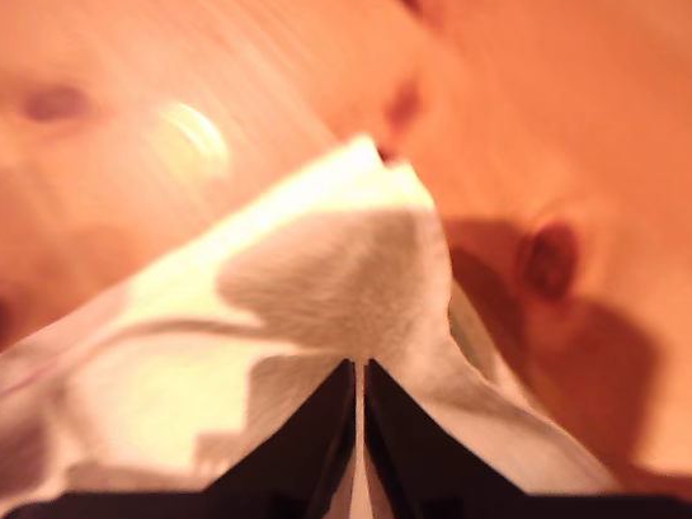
Question: Distance from the spot at pixel <160, 204> to the spot at pixel <5, 194> (mm)? A rough figure will do.
Answer: 64 millimetres

Question: Distance from the spot at pixel <479, 151> to the spot at pixel <5, 171> (mm)? A rough figure will do.
Answer: 174 millimetres

Question: Distance from the spot at pixel <417, 518> to the spot at pixel <166, 222> (mm)? A rough figure will do.
Answer: 148 millimetres

Question: Depth of the spot at pixel <417, 518> from the viewer (mm)? A rough figure will do.
Answer: 74 millimetres

Question: How do the spot at pixel <479, 151> and the spot at pixel <5, 171> compare, which is closer to the camera?
Answer: the spot at pixel <479, 151>

Question: Do you think the spot at pixel <575, 207> or the spot at pixel <5, 194> is closer to the camera?
Answer: the spot at pixel <575, 207>

